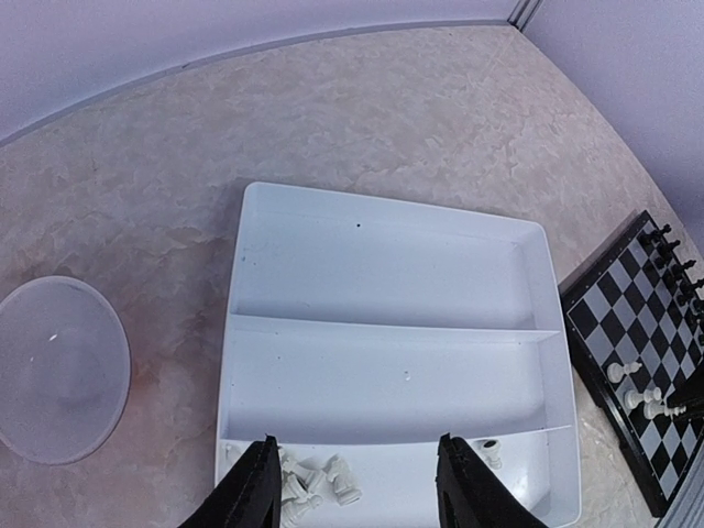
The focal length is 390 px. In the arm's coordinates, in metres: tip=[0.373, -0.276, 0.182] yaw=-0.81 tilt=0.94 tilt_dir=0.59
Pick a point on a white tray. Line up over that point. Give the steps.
White tray: at (392, 325)
Where the gripper would land: (300, 449)
Offset right in the image ≈ 0.069 m
Offset up in the image ≈ 0.094 m
Image right, in the arm's axes = (cos(yaw), sin(yaw)) = (cos(-0.81), sin(-0.81)) = (0.689, -0.724)
Image up, in the arm's axes = (-sin(yaw), cos(yaw)) = (0.724, 0.689)
Move = offset right * image right + offset up * image up = 0.069 * (0.689, -0.724) + 0.094 * (0.724, 0.689) = (0.116, 0.015) m
Goal = tip + move = (0.373, -0.276) + (0.116, 0.015) = (0.489, -0.261) m
Length of the move = sqrt(0.116^2 + 0.015^2) = 0.117 m
Lined up already (within 0.02 m)? 0.117 >= 0.02, so no
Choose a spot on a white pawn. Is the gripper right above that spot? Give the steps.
White pawn: at (614, 373)
Where the gripper would land: (300, 449)
Offset right in the image ≈ 0.285 m
Offset up in the image ≈ 0.042 m
Image right, in the arm's axes = (cos(yaw), sin(yaw)) = (cos(-0.81), sin(-0.81)) = (0.689, -0.724)
Image up, in the arm's axes = (-sin(yaw), cos(yaw)) = (0.724, 0.689)
Move = offset right * image right + offset up * image up = 0.285 * (0.689, -0.724) + 0.042 * (0.724, 0.689) = (0.227, -0.177) m
Goal = tip + move = (0.373, -0.276) + (0.227, -0.177) = (0.600, -0.453) m
Length of the move = sqrt(0.227^2 + (-0.177)^2) = 0.288 m
Lined up (within 0.02 m)? 0.288 >= 0.02, so no
